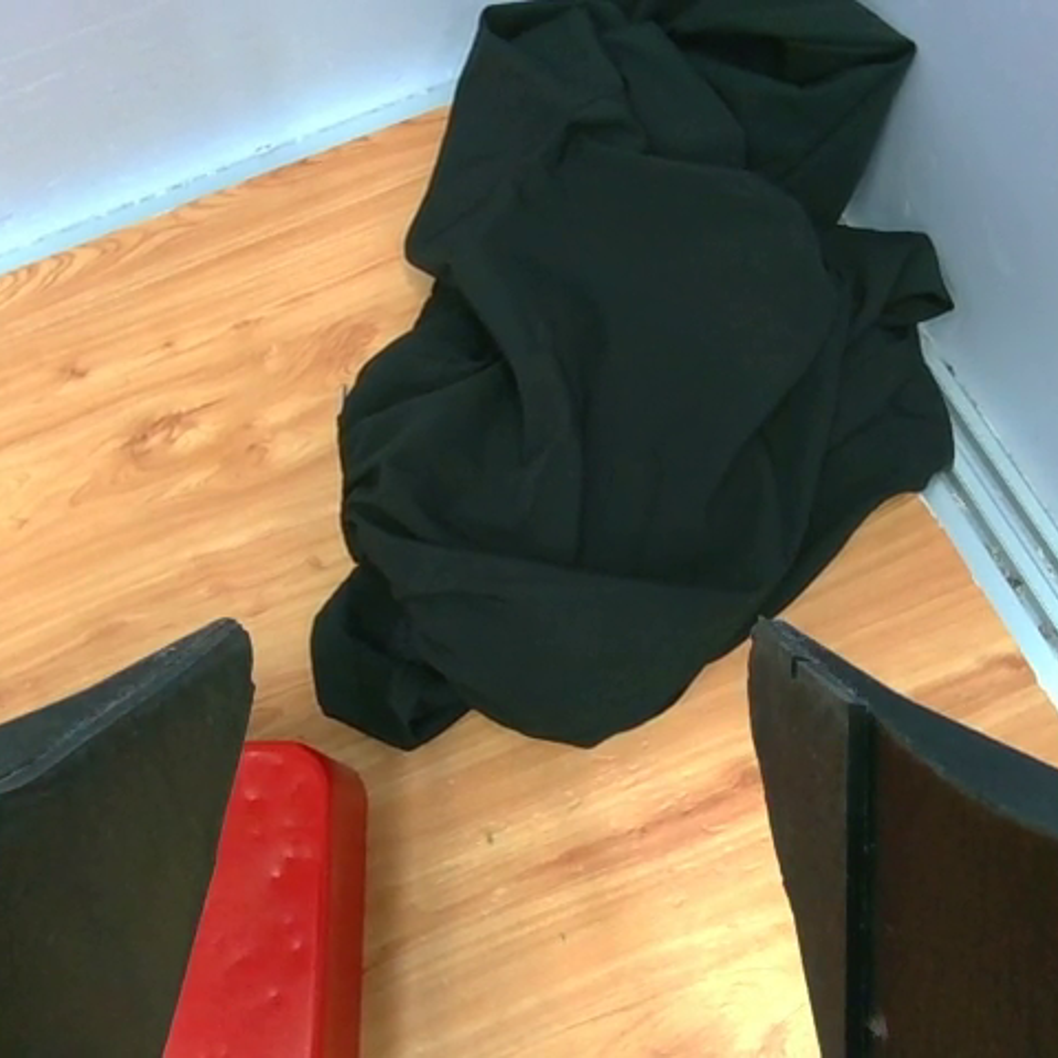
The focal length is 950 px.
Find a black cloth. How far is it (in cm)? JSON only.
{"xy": [644, 375], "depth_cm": 46.4}
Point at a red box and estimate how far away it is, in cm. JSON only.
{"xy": [272, 902], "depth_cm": 37.2}
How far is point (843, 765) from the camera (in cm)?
10.4
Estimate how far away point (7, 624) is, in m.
0.495
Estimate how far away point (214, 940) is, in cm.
36.9
